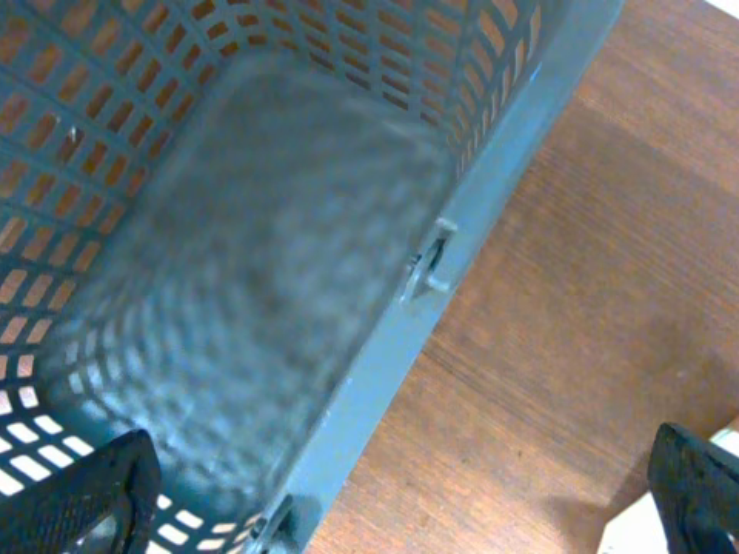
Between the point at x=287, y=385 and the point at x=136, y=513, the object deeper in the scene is the point at x=287, y=385.
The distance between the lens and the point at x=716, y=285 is 40.8 cm.
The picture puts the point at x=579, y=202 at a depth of 43.3 cm.
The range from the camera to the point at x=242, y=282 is 42.4 cm.
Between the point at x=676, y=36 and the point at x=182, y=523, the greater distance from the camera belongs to the point at x=676, y=36.
